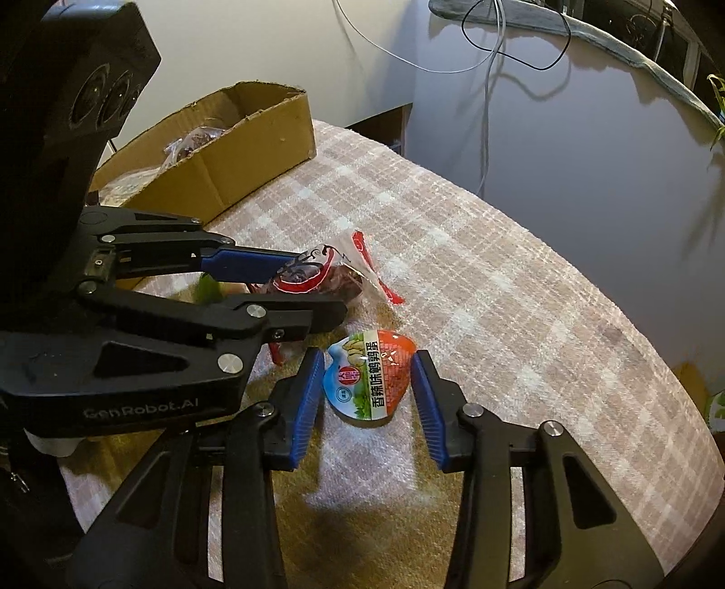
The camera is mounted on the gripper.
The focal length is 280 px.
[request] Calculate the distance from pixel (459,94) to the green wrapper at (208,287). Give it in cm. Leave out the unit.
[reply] 60.9
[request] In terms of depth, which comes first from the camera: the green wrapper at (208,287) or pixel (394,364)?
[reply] pixel (394,364)
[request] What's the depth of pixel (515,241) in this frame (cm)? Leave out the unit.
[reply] 16.7
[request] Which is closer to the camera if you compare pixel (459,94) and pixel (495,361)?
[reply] pixel (495,361)
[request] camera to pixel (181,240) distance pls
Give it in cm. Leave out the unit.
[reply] 10.6
